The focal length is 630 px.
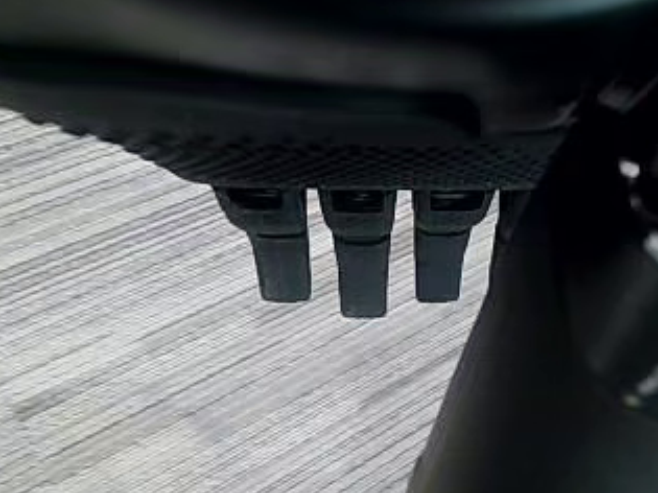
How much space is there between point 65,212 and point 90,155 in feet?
0.193

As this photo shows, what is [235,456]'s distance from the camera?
0.555 metres

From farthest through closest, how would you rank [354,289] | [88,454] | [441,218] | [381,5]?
1. [88,454]
2. [354,289]
3. [441,218]
4. [381,5]

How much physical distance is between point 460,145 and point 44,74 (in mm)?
42

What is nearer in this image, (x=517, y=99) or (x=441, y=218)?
(x=517, y=99)

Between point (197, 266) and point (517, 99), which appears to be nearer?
point (517, 99)

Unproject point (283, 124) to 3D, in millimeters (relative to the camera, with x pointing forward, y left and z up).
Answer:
(67, 4, 12)

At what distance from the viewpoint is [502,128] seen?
0.216 feet

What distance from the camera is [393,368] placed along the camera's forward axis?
1.966 ft

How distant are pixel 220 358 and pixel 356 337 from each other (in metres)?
0.126

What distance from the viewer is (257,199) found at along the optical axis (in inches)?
4.98

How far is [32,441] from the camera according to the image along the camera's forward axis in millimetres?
536

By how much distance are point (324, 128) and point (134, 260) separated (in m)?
0.561

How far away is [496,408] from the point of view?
0.058 metres

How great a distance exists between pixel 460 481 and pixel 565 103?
0.040 metres

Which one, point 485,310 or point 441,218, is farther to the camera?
point 441,218

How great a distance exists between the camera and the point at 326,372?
59.0 centimetres

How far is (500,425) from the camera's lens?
5.7 centimetres

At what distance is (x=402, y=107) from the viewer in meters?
0.063

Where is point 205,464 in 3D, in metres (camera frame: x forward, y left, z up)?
(0.549, 0.106, -0.190)

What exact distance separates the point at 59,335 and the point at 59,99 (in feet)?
1.798

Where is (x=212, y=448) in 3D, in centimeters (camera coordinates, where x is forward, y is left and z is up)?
(55.4, 10.1, -17.7)

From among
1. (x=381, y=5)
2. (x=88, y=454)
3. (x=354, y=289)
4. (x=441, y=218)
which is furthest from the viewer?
(x=88, y=454)
